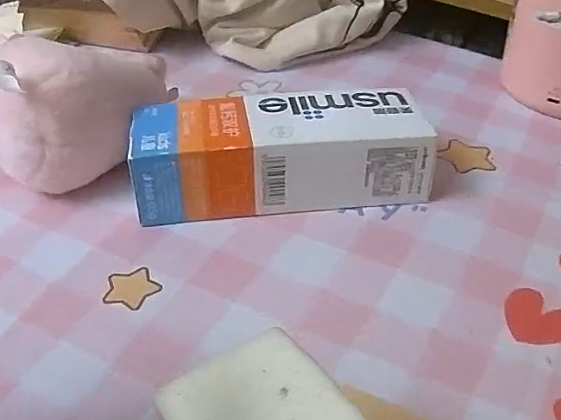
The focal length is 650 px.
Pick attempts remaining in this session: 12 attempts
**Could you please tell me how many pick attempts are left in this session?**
12 attempts

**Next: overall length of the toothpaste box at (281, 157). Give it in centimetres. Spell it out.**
fourteen centimetres

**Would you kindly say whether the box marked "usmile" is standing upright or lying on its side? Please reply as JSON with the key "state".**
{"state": "lying on its side"}

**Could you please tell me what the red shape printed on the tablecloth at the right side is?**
A heart

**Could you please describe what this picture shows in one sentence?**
A white, orange and blue usmile box lies on a pink and white checked tablecloth, with a soft pink object to its left and a pale, flat-topped object in front.

